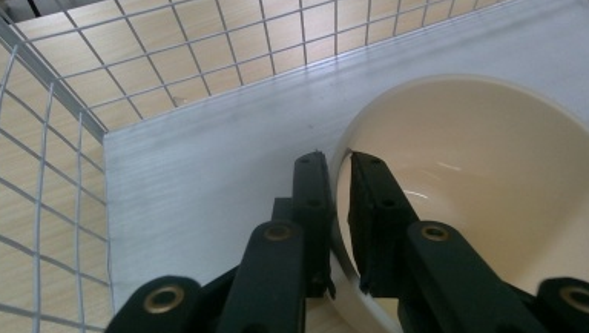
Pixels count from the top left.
Operator: I'm trying to tell which is farther from the camera, the spot at pixel (39, 34) or the cup located at (516, 206).
Robot: spot at pixel (39, 34)
Operator: What distance separates the cup located at (516, 206) from the spot at pixel (39, 34) in mm? Number only.
Robot: 435
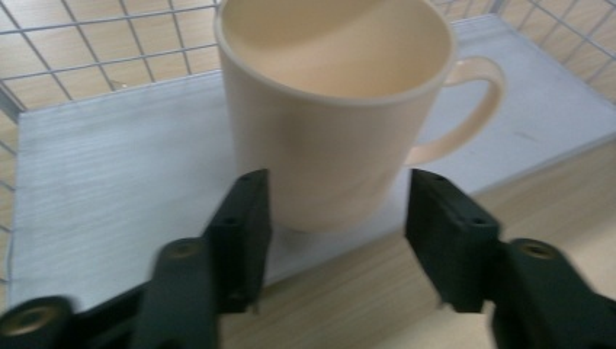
Operator: I'm trying to tell which is farther from the camera, the spot at pixel (54, 266) or the spot at pixel (144, 147).
Robot: spot at pixel (144, 147)
Operator: What distance separates the spot at pixel (560, 310) from the spot at pixel (144, 147) in mm? Number only.
Robot: 195
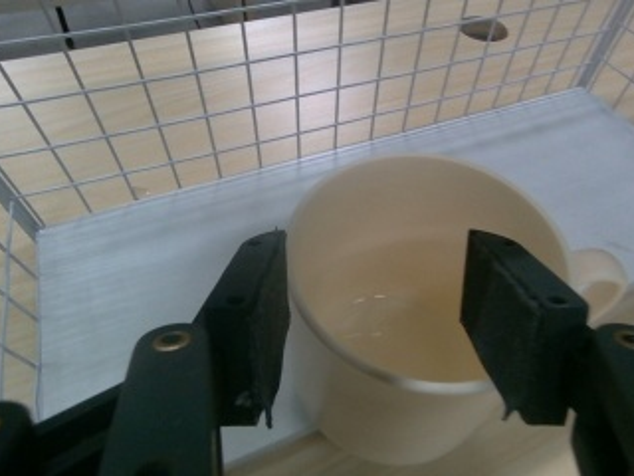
Operator: I'm trying to tell which is farther from the camera, the spot at pixel (587, 76) or the spot at pixel (52, 346).
Robot: spot at pixel (587, 76)
Operator: What distance separates the spot at pixel (52, 346) from the spot at pixel (587, 76) in mm? Number only.
Robot: 400
